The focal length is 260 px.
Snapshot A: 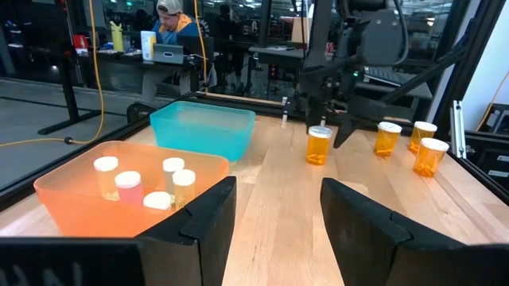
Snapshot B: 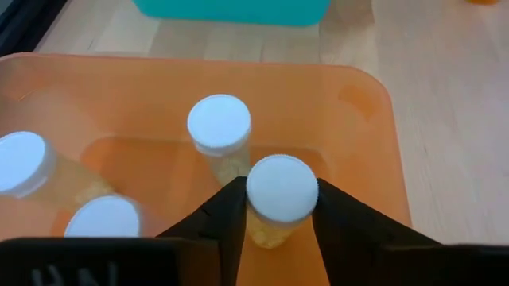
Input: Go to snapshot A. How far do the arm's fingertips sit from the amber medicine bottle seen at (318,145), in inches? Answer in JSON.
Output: {"estimate_in": 15.3}
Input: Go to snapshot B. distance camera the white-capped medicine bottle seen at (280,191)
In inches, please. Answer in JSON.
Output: {"estimate_in": 3.5}
